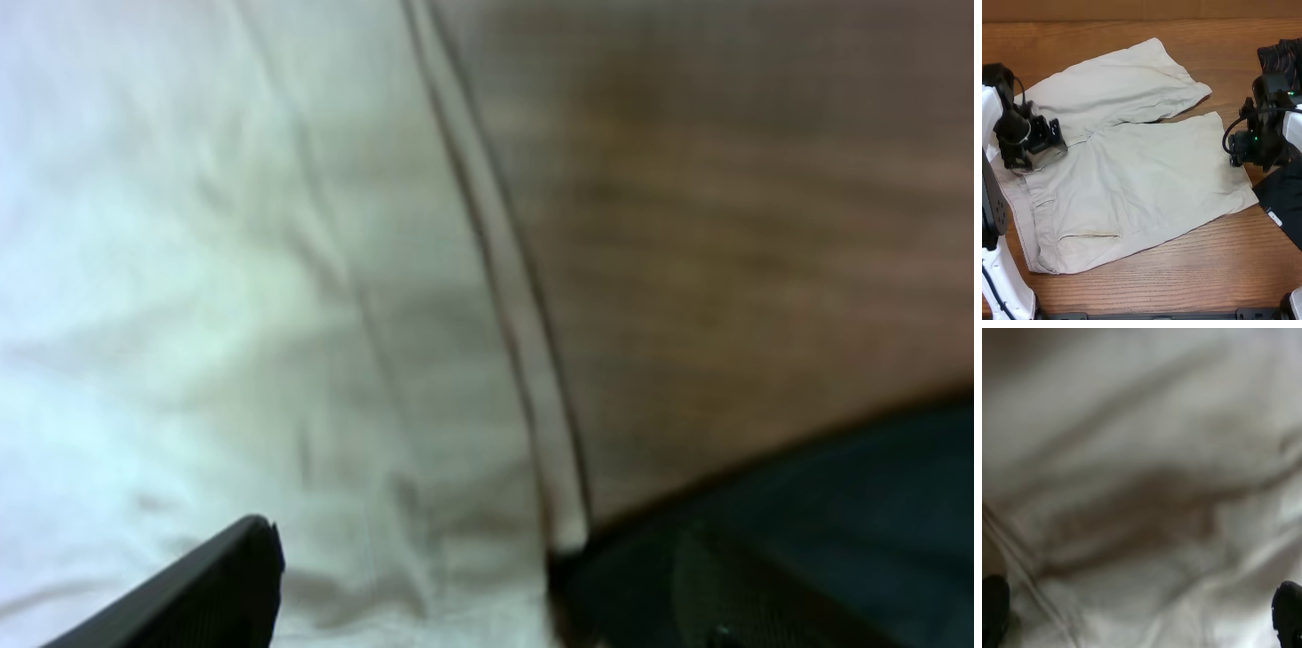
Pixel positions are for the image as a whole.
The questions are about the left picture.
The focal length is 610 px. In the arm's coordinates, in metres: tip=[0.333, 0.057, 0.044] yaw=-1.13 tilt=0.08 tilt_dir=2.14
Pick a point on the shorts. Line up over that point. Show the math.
Shorts: pixel (164, 236)
Spot straight below the gripper: (497, 376)
Error right in the picture ≈ -0.077 m
Error up in the picture ≈ 0.032 m
Picture right, in the arm's axes = (cos(yaw), sin(yaw)) = (cos(-1.13), sin(-1.13)) = (0.427, -0.904)
Picture up, in the arm's axes = (-sin(yaw), cos(yaw)) = (0.904, 0.427)
Move = error right · picture right + error up · picture up = -0.077 · (0.427, -0.904) + 0.032 · (0.904, 0.427) = (-0.004, 0.083) m
Target = tip + move = (0.333, 0.057) + (-0.004, 0.083) = (0.329, 0.140) m
Distance to move = √((-0.004)² + 0.083²) = 0.083 m
Lined up before moving (within 0.02 m)? 0.083 ≥ 0.02, so no
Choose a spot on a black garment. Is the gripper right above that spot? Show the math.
Black garment: pixel (934, 482)
Spot straight below the gripper: (497, 376)
Error right in the picture ≈ 0.101 m
Error up in the picture ≈ -0.019 m
Picture right, in the arm's axes = (cos(yaw), sin(yaw)) = (cos(-1.13), sin(-1.13)) = (0.427, -0.904)
Picture up, in the arm's axes = (-sin(yaw), cos(yaw)) = (0.904, 0.427)
Move = error right · picture right + error up · picture up = 0.101 · (0.427, -0.904) + (-0.019) · (0.904, 0.427) = (0.026, -0.099) m
Target = tip + move = (0.333, 0.057) + (0.026, -0.099) = (0.359, -0.042) m
Distance to move = √(0.026² + (-0.099)²) = 0.102 m
Lined up (within 0.02 m)? 0.102 ≥ 0.02, so no
